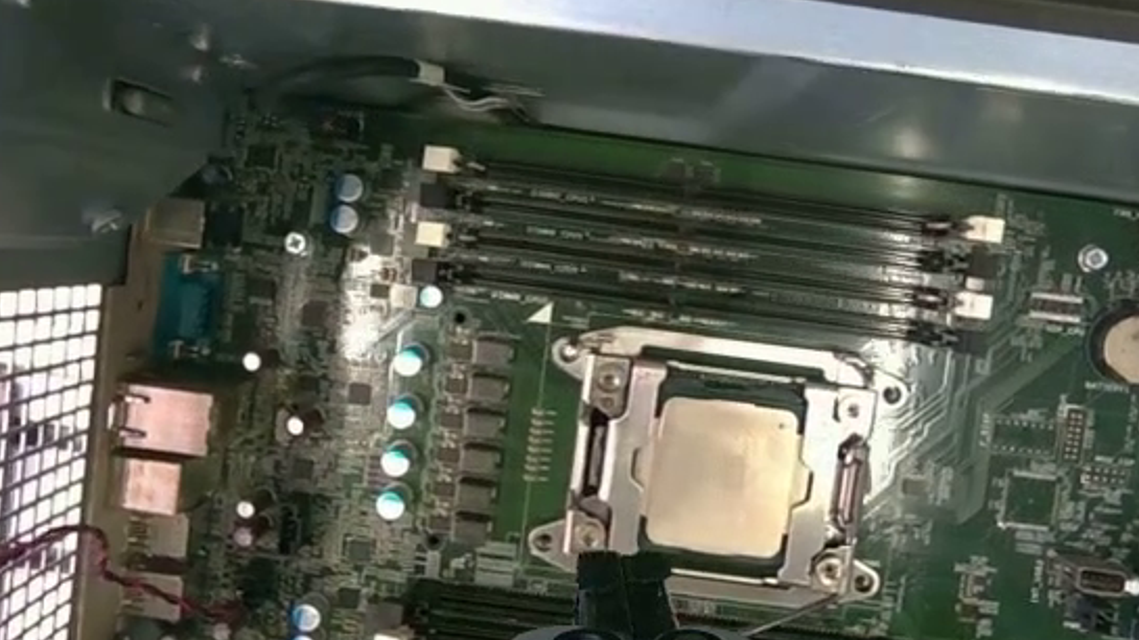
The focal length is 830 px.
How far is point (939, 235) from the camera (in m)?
0.23
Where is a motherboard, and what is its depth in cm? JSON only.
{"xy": [901, 408], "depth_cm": 23.9}
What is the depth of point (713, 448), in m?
0.23
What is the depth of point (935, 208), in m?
0.24
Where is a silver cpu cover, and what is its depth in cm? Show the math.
Position in the image: (740, 475)
Edge pixels: (577, 451), (866, 486)
Apparent span = √((866 − 577)² + (486 − 451)²) = 291 px
True span ≈ 8.2 cm
Distance = focal length × true span ÷ apparent span = 830 × 8.2 ÷ 291 = 23.4 cm
